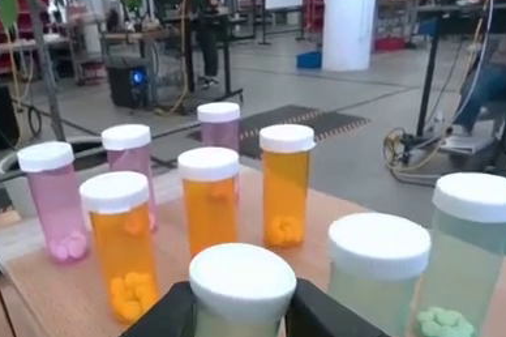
| the wide white cap at <244, 282>_width | 2.4 centimetres |
